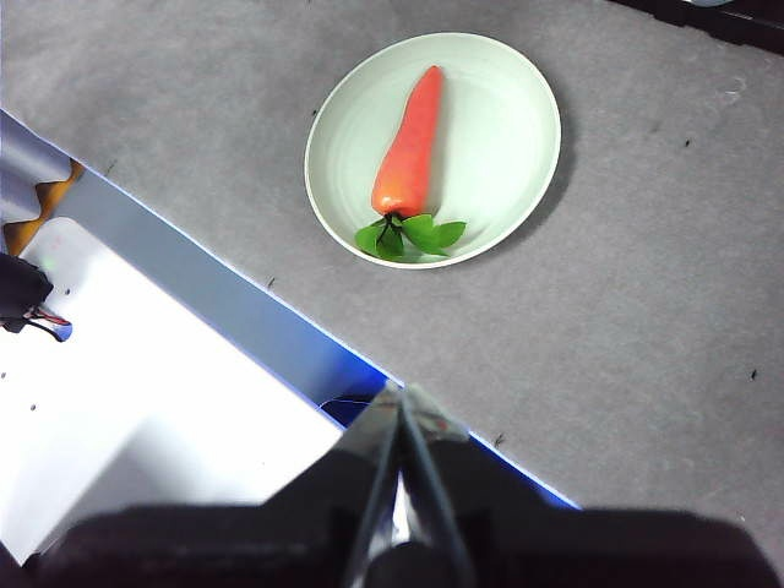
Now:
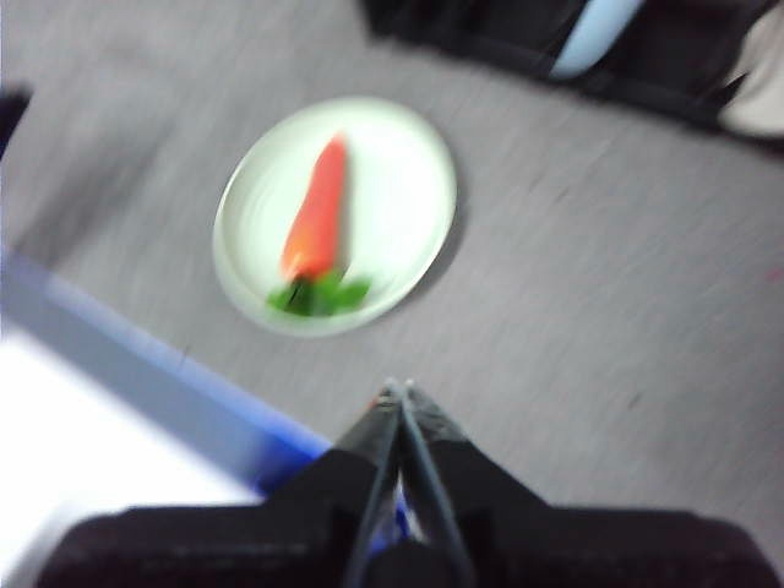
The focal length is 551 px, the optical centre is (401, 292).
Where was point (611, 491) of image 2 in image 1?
[717, 468]
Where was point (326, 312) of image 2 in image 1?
[415, 255]
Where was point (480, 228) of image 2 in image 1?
[589, 175]
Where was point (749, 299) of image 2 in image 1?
out of view
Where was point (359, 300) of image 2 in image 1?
[451, 244]
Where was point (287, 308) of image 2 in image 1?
[376, 246]
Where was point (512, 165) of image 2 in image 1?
[630, 108]
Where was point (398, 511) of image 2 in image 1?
moved
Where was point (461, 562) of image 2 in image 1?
on the gripper
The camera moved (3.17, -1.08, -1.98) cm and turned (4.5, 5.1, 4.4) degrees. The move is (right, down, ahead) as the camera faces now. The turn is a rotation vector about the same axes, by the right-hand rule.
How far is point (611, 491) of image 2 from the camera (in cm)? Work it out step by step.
Match in image 1: (717, 468)
Lens distortion: small
Corrected for the turn = (717, 468) rotated by (-4.5, -5.1, -4.4) degrees = (676, 485)
Parallax in x = 676 - 611 = 65 px
Pixels from centre = 676 - 401 = 275 px
Depth = (focal length * move right - pixels from centre * move ahead) / parallax = (551 * 3.17 - 275 * (-1.98)) / 65 = (1746.67 - (-544.5)) / 65 = 2291.17 / 65 = 35.2 cm
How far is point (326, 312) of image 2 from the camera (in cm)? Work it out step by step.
Match in image 1: (415, 255)
Lens distortion: small
Corrected for the turn = (415, 255) rotated by (-4.5, -5.1, -4.4) degrees = (365, 299)
Parallax in x = 365 - 326 = 39 px
Pixels from centre = 365 - 401 = -36 px
Depth = (focal length * move right - pixels from centre * move ahead) / parallax = (551 * 3.17 - (-36) * (-1.98)) / 39 = (1746.67 - 71.28) / 39 = 1675.39 / 39 = 43.0 cm
